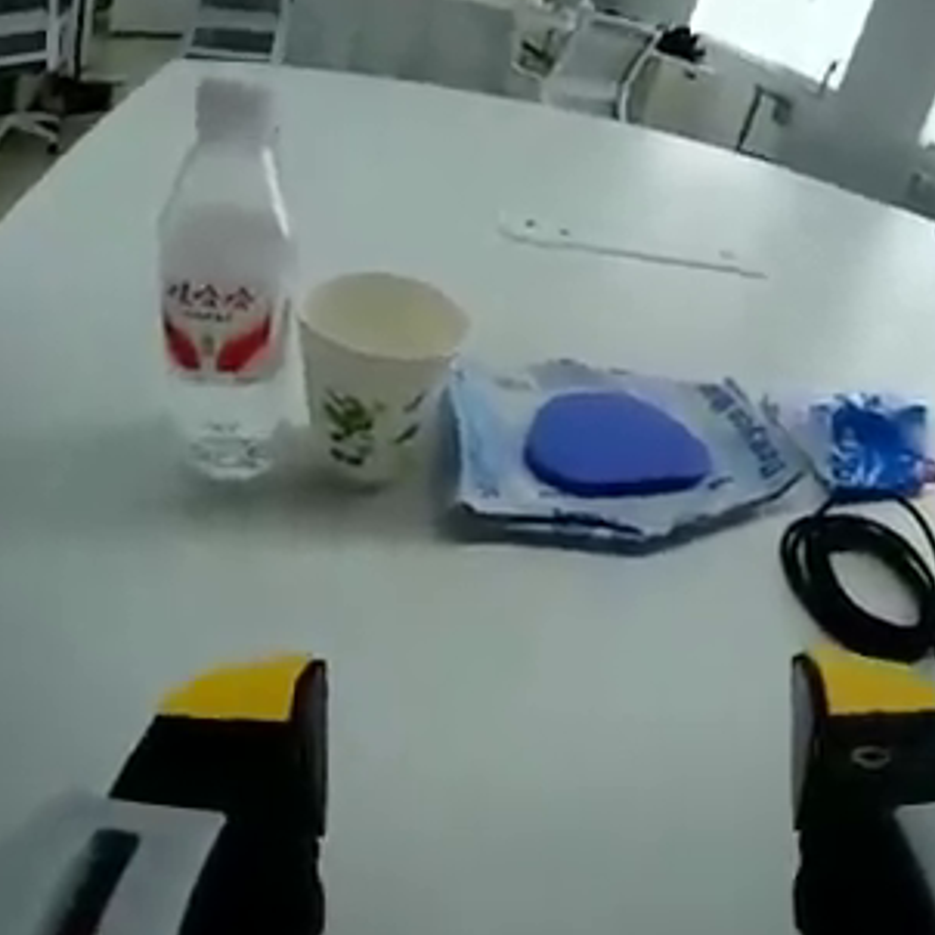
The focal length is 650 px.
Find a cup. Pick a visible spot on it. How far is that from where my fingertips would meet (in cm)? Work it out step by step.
Where the fingertips would meet: pixel (549, 632), depth ≈ 12.4 cm
Cup: pixel (366, 382), depth ≈ 25.5 cm
Forward = object depth - fingertip depth = 25.5 - 12.4 = 13.1 cm
Right of the fingertips ≈ -7.6 cm
Down from the fingertips ≈ -5.0 cm
Distance = sqrt(forward^2 + right^2 + down^2) = sqrt(13.1^2 + (-7.6)^2 + (-5.0)^2) = 15.9 cm
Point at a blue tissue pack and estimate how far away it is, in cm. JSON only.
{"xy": [620, 484], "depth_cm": 33.4}
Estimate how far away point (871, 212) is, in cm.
130.3
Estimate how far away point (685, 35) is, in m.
3.382
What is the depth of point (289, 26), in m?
0.981
